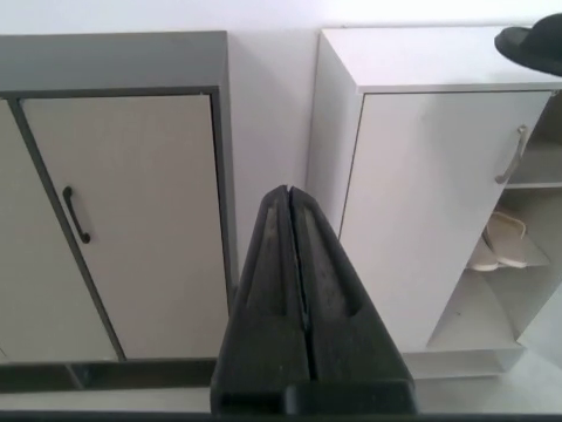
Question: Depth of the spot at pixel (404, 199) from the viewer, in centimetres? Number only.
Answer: 60

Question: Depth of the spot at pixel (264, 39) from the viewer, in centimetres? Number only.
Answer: 68

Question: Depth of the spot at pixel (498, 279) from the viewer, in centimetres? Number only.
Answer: 98

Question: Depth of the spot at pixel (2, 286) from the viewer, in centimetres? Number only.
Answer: 64

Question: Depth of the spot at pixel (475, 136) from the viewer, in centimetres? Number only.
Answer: 54

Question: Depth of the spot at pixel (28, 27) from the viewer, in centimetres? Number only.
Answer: 62

